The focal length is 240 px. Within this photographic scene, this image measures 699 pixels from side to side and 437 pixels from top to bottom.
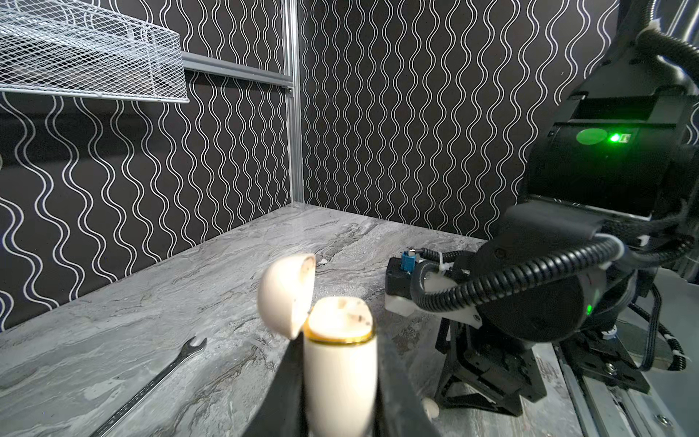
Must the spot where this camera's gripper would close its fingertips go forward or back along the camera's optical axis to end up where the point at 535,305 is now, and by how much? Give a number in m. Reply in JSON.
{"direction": "forward", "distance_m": 0.044}

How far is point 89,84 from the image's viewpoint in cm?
32.8

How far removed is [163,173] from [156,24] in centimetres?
28.9

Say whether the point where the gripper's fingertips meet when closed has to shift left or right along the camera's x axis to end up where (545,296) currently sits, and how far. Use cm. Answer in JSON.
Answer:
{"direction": "right", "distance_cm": 11.2}

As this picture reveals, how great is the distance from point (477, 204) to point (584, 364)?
16.46 inches

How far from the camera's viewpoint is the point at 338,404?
0.205 ft

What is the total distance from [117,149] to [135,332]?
33.0cm

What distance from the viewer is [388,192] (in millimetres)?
794

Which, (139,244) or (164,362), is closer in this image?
(164,362)

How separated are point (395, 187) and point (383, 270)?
0.333m

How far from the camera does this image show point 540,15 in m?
0.516

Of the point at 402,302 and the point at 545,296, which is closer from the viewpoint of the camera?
the point at 545,296

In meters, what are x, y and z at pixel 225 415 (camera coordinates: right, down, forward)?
(-0.125, 0.209, 0.259)

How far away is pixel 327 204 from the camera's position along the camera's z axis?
3.049 feet

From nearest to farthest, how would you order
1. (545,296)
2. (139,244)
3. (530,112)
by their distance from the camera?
(545,296), (139,244), (530,112)

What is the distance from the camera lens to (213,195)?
667mm

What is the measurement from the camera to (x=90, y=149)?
442mm

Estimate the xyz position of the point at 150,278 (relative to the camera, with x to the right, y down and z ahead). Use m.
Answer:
(-0.372, 0.134, 0.472)

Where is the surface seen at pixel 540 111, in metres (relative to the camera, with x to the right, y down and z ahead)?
(0.452, -0.197, 0.558)

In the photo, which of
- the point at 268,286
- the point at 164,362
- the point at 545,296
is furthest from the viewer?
the point at 164,362

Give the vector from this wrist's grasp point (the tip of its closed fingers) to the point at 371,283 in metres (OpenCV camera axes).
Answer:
(0.055, 0.091, 0.375)

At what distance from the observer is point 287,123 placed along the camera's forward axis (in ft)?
2.902

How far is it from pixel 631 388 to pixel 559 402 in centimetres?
9.7

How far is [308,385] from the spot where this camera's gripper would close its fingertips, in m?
0.030

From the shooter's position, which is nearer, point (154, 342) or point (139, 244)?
point (154, 342)

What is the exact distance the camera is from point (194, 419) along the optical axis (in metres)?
0.080

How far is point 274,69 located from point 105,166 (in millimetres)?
529
